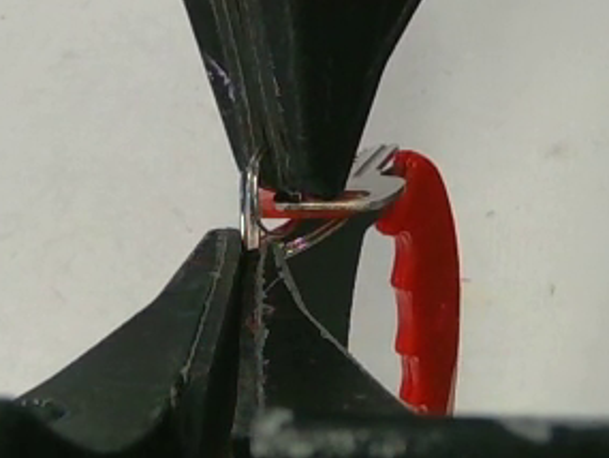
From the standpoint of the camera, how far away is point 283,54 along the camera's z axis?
0.137 metres

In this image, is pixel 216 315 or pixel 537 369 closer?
pixel 216 315

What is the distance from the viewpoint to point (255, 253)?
0.134m

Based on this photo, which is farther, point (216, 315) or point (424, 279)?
point (424, 279)

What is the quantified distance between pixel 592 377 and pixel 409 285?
260 millimetres

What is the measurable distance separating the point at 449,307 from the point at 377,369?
0.854ft

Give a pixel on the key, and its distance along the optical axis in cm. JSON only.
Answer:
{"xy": [285, 206], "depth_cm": 16.1}

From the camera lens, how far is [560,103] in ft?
1.667

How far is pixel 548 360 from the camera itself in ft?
1.460

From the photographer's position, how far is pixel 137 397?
0.262ft

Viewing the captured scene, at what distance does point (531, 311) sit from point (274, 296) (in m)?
0.369

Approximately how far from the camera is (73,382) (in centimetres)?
8.4

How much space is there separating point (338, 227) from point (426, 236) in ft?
0.131

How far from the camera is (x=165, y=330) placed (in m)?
0.099

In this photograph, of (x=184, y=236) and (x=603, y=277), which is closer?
(x=603, y=277)

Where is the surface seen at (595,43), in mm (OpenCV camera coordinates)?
(180, -115, 518)

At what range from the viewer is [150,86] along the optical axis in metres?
0.635

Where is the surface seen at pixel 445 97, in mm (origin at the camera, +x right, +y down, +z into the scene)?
(90, -84, 537)
